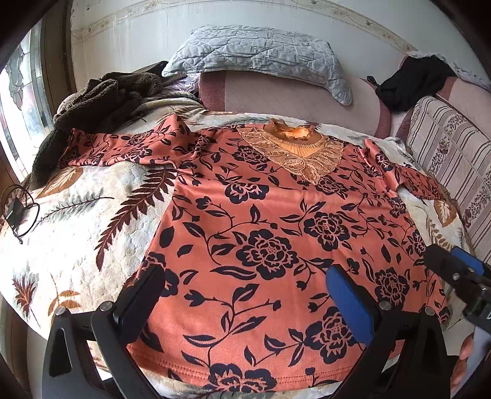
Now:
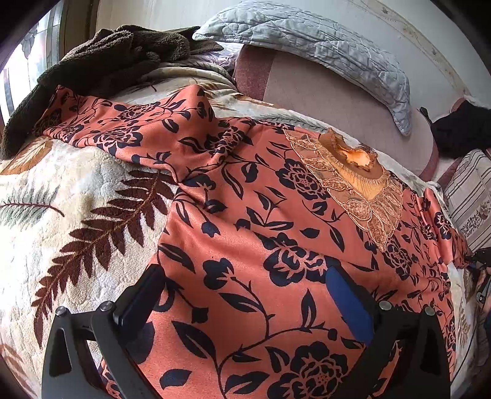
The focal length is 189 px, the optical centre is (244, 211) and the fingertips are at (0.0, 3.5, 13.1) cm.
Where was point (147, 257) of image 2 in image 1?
[167, 204]
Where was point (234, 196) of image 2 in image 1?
[207, 170]
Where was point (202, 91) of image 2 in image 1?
[179, 116]
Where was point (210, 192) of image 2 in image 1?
[194, 169]
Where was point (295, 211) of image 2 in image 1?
[244, 171]
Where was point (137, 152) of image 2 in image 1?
[152, 158]
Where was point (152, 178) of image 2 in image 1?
[162, 171]
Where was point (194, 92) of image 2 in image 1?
[175, 119]
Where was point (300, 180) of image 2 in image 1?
[248, 155]
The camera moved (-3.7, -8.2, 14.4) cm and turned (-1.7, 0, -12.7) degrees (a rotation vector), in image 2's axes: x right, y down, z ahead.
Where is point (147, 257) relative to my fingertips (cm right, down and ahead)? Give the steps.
Match in image 1: (167, 204)
Lens distortion: too large to triangulate
Depth ~ 13.7 cm
Right of the camera ~ -7.9 cm
Down from the camera ~ 3.8 cm
Offset = (right, down, depth) - fingertips = (-7.9, 3.8, 13.7) - (0.0, 3.5, 13.1) = (-7.9, 0.3, 0.6) cm
Would the fingertips close on that exact spot? no
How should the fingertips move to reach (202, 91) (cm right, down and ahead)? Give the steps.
Match in image 1: (179, 116)
Lens distortion: too large to triangulate
Depth ~ 23.0 cm
Right of the camera ~ -6.1 cm
Down from the camera ~ -17.4 cm
Offset = (right, down, depth) - fingertips = (-6.1, -17.4, 23.0) - (0.0, 3.5, 13.1) = (-6.1, -20.9, 9.9) cm
Would the fingertips close on that exact spot? no
